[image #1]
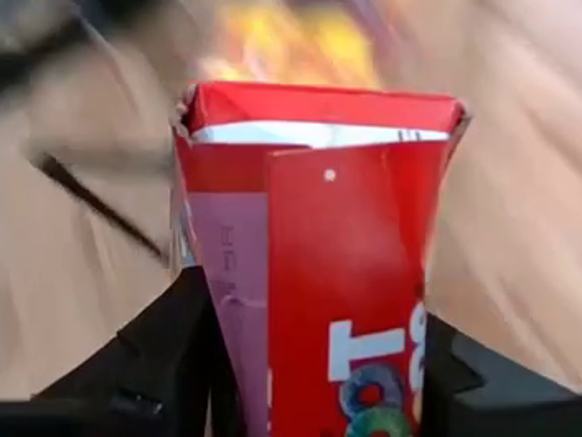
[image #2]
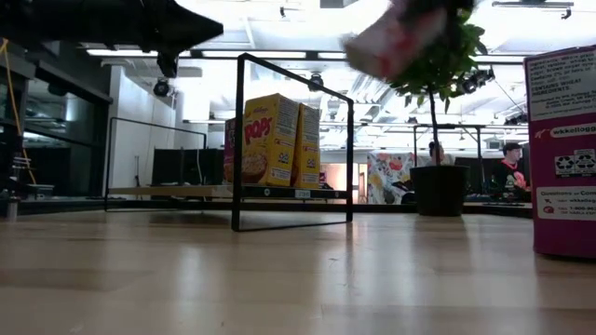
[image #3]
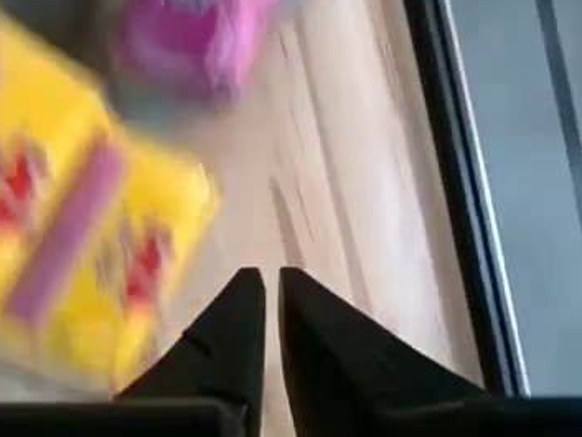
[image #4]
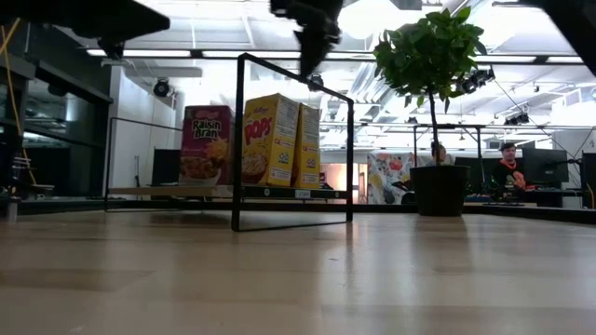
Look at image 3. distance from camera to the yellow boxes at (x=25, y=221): 12.5 centimetres
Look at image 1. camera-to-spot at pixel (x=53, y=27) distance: 63.3 centimetres
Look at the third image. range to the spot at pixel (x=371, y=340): 7.5 centimetres
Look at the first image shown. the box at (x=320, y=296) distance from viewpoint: 6.4 centimetres
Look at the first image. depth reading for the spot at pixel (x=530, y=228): 36.9 centimetres
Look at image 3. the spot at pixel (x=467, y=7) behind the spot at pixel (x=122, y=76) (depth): 145.0 centimetres
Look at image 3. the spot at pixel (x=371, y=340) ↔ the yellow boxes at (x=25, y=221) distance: 9.3 centimetres
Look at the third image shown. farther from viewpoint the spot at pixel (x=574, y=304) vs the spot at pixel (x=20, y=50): the spot at pixel (x=574, y=304)
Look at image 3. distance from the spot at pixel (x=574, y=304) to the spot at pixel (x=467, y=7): 97.4 centimetres
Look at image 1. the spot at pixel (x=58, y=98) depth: 59.5 centimetres
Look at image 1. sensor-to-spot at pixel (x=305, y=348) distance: 6.4 centimetres
